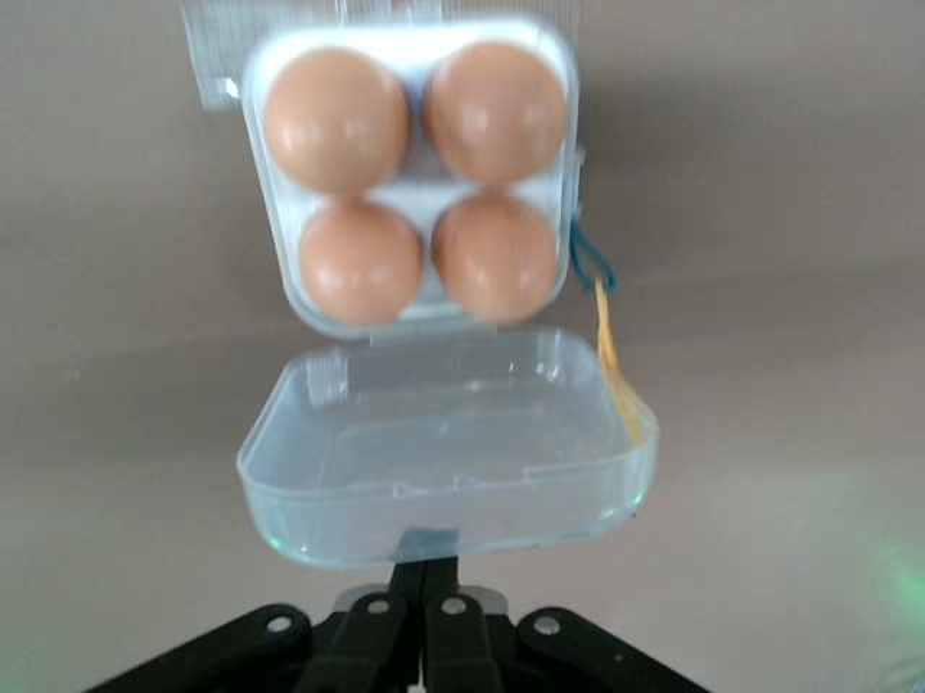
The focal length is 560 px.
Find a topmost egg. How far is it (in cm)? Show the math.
Pixel: (496, 107)
Opposite edges: (465, 48), (528, 175)
Span in pixels = sqrt((528 - 465)^2 + (175 - 48)^2) = 142 px
Actual span ≈ 4.2 cm
Distance = focal length * actual span / span in pixels = 560 * 4.2 / 142 = 16.6 cm
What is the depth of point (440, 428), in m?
0.217
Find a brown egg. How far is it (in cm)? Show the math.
Pixel: (336, 111)
Opposite edges: (263, 121), (409, 121)
Span in pixels = 409 - 263 = 146 px
Actual span ≈ 4.3 cm
Distance = focal length * actual span / span in pixels = 560 * 4.3 / 146 = 16.5 cm
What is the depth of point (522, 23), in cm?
19.0
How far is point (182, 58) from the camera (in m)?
0.183
